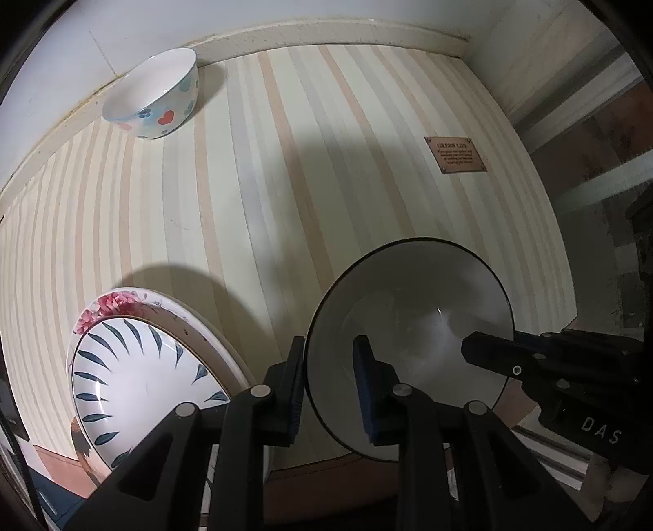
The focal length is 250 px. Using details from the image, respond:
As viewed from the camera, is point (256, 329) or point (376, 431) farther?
point (256, 329)

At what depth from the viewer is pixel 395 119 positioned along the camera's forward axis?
0.226 meters

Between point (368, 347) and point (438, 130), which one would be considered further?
point (438, 130)

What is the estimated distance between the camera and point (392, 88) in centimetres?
23.3

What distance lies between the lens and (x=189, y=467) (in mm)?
45

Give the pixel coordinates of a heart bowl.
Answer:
[153, 94]

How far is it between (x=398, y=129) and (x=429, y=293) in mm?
191

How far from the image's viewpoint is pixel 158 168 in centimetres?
19.2

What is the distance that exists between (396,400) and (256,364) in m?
0.145

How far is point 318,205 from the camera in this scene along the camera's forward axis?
206 millimetres

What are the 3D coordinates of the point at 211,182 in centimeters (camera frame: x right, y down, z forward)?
(-10.7, -8.8, 19.7)

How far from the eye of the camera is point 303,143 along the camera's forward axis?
0.211 metres

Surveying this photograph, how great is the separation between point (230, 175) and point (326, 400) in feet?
0.649

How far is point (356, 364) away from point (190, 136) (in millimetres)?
261

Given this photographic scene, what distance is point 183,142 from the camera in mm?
197

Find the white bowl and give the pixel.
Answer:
(412, 327)

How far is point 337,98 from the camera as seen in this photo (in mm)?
222

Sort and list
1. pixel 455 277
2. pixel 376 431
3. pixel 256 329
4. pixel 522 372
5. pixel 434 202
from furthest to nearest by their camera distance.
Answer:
1. pixel 434 202
2. pixel 256 329
3. pixel 455 277
4. pixel 522 372
5. pixel 376 431

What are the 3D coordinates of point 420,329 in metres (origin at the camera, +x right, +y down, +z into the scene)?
(0.057, 0.031, 0.145)
